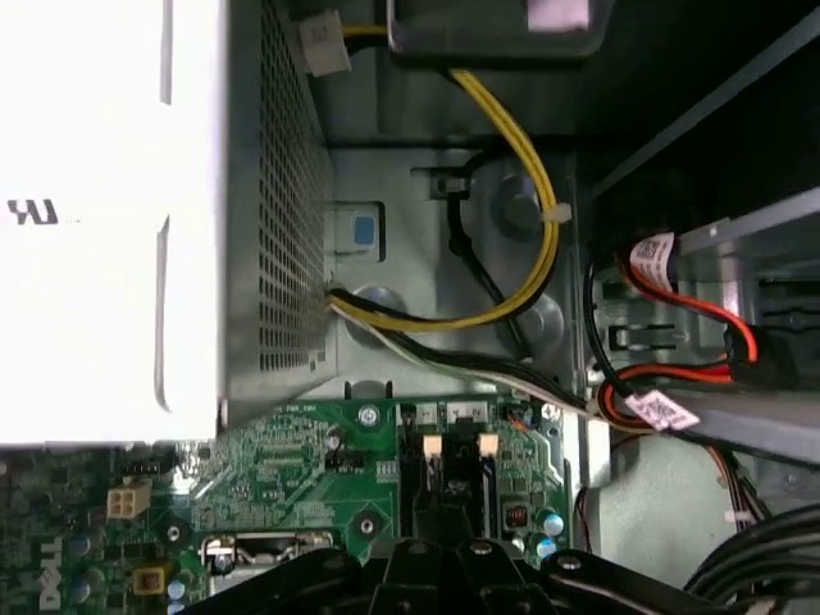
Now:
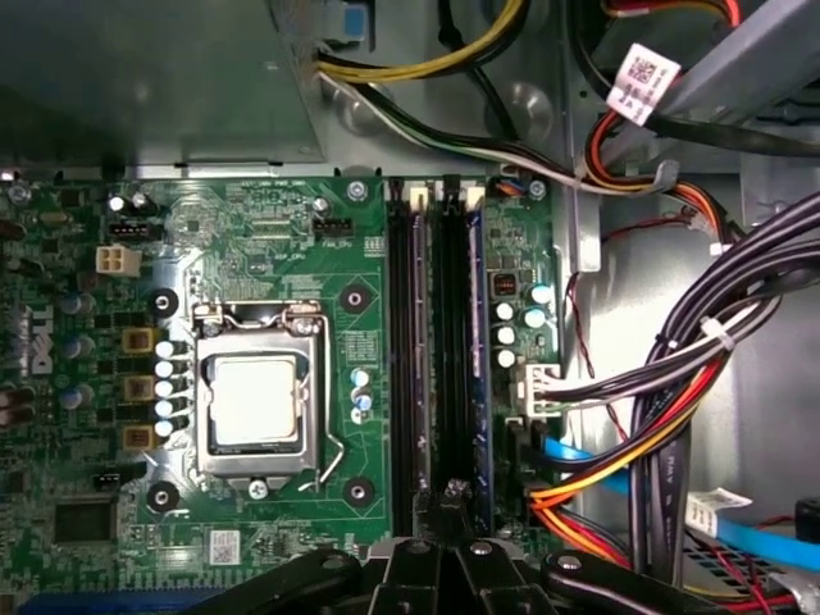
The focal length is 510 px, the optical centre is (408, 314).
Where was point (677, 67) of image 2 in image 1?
[697, 419]
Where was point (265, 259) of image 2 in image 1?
[277, 486]
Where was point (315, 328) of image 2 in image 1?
hidden
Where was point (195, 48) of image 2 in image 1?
hidden
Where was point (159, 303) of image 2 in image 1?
[170, 534]
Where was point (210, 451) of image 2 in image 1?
out of view
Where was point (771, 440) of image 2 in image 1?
out of view
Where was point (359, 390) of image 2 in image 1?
out of view
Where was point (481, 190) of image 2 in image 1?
[494, 439]
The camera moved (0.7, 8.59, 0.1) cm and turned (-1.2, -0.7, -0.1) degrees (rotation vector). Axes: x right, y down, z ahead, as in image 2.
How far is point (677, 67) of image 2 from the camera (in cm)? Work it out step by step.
In image 1: (697, 419)
Lens distortion: small
With the camera's turn undone = (697, 419) rotated by (1.2, 0.7, 0.1) degrees = (704, 409)
Parallax in y = 409 - 67 = 342 px
Pixels from centre = 409 - 314 = 95 px
Depth = (focal length * move down - pixels from centre * move ahead) / parallax = (510 * 8.59 - 95 * 0.1) / 342 = (4380.9 - 9.5) / 342 = 4371.4 / 342 = 12.8 cm
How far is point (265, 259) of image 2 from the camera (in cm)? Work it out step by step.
In image 1: (277, 486)
Lens distortion: small
With the camera's turn undone = (277, 486) rotated by (1.2, 0.7, 0.1) degrees = (284, 473)
Parallax in y = 473 - 259 = 214 px
Pixels from centre = 473 - 314 = 159 px
Depth = (focal length * move down - pixels from centre * move ahead) / parallax = (510 * 8.59 - 159 * 0.1) / 214 = (4380.9 - 15.9) / 214 = 4365 / 214 = 20.4 cm
